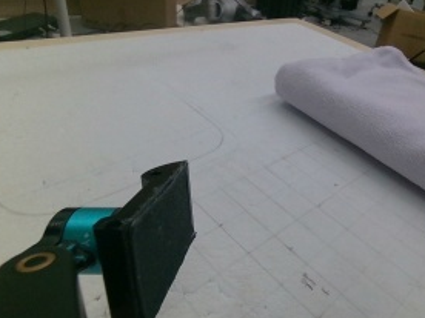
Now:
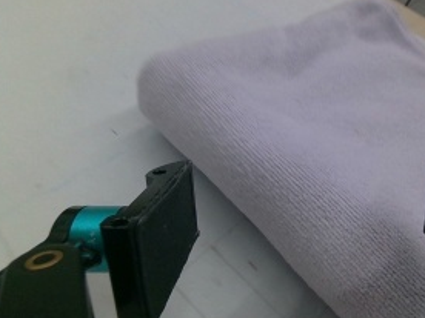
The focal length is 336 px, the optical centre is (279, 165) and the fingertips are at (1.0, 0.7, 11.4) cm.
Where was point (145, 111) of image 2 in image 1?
[279, 90]
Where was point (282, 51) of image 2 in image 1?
[341, 66]
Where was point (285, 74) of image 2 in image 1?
[343, 76]
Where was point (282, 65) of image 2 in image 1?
[342, 72]
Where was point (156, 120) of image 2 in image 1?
[284, 94]
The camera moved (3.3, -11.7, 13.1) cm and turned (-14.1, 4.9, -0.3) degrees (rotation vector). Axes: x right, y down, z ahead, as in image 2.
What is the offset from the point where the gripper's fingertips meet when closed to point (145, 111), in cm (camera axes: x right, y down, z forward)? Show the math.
Match in image 1: (279, 90)
Lens distortion: small
With the camera's turn undone = (279, 90) rotated by (14.1, -4.9, 0.3) degrees = (249, -4)
Shift in y = -4 - 111 = -115 px
Pixels from centre = -4 - 165 = -169 px
Depth = (focal length * move down - pixels from centre * move ahead) / shift = (336 * (-11.7) - (-169) * 13.1) / (-115) = (-3931.2 - (-2213.9)) / (-115) = -1717.3 / (-115) = 14.9 cm
Right of the camera = (x - centre x) * depth / focal length = (145 - 279) * 14.9 / 336 = -5.9 cm
Down from the camera = (y - centre y) * depth / focal length = (111 - 165) * 14.9 / 336 = -2.4 cm
From the fingertips = (right, down, depth) - fingertips = (-5.9, -2.4, 14.9) - (1.0, 0.7, 11.4) = (-6.9, -3.1, 3.5) cm
Between the fingers? no
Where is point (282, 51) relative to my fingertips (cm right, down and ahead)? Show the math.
Match in image 1: (341, 66)
Lens distortion: small
With the camera's turn undone = (341, 66) rotated by (14.1, -4.9, 0.3) degrees = (318, -31)
Shift in y = -31 - 51 = -82 px
Pixels from centre = -31 - 165 = -196 px
Depth = (focal length * move down - pixels from centre * move ahead) / shift = (336 * (-11.7) - (-196) * 13.1) / (-82) = (-3931.2 - (-2567.6)) / (-82) = -1363.6 / (-82) = 16.6 cm
Right of the camera = (x - centre x) * depth / focal length = (282 - 279) * 16.6 / 336 = 0.1 cm
Down from the camera = (y - centre y) * depth / focal length = (51 - 165) * 16.6 / 336 = -5.6 cm
From the fingertips = (right, down, depth) - fingertips = (0.1, -5.6, 16.6) - (1.0, 0.7, 11.4) = (-0.9, -6.3, 5.2) cm
Between the fingers? no
